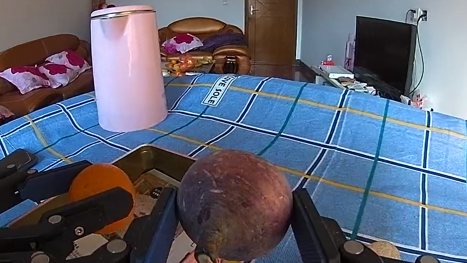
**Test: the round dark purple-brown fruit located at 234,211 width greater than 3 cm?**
yes

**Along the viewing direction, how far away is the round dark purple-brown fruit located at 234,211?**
around 9 cm

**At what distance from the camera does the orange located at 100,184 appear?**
around 14 cm

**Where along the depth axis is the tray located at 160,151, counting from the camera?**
around 31 cm

